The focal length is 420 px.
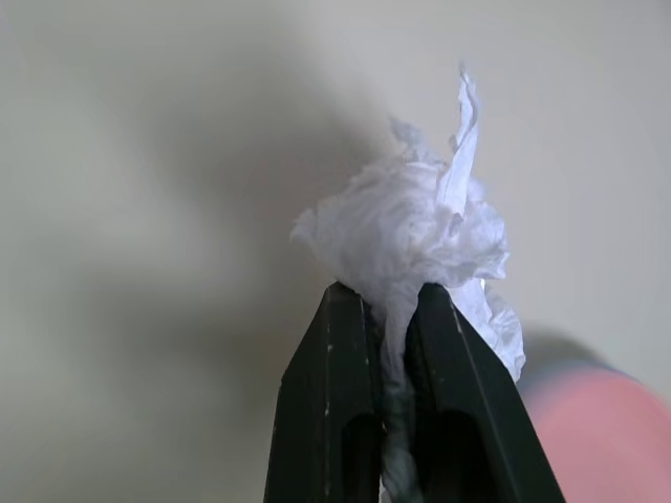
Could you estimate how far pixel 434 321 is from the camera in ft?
0.22

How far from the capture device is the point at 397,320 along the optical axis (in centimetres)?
7.0

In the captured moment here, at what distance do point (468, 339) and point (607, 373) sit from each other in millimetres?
157

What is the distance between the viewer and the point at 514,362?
0.381 ft

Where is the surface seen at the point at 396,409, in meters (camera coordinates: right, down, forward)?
(0.010, 0.025, 0.066)

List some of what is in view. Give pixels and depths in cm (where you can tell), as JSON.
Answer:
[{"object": "crumpled white tissue", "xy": [420, 225], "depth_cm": 8.0}, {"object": "table", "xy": [158, 211]}]

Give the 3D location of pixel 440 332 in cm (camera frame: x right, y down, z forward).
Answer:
(1.7, 1.3, 6.6)

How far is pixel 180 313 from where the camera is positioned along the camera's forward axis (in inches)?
4.22

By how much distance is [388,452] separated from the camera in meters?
0.07

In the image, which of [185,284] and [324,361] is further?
[185,284]

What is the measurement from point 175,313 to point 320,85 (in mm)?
93

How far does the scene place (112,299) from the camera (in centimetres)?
10.2

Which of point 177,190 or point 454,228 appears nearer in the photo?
point 454,228

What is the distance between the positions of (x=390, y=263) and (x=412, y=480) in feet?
0.12

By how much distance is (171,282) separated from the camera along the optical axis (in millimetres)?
108

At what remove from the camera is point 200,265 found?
112mm

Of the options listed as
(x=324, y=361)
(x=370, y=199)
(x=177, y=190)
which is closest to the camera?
(x=324, y=361)
